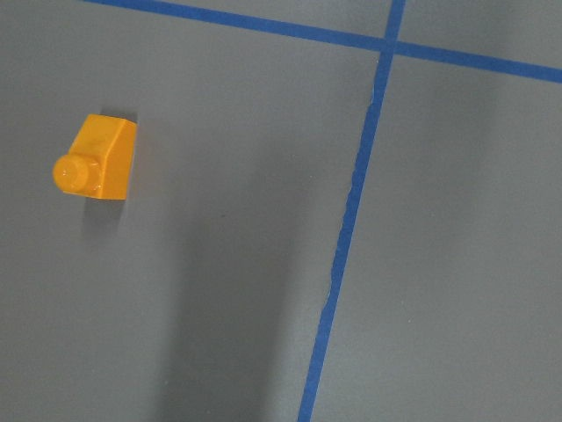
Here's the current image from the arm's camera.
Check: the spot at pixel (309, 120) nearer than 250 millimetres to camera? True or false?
false

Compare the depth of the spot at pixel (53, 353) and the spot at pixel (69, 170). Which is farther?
the spot at pixel (53, 353)

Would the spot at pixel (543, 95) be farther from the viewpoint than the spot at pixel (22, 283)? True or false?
false

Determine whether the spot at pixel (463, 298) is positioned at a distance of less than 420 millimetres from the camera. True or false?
true

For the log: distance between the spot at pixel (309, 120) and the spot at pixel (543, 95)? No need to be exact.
approximately 171 millimetres

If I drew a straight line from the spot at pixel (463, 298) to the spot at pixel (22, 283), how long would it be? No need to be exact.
approximately 357 millimetres

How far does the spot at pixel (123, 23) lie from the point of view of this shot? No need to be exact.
approximately 328 millimetres

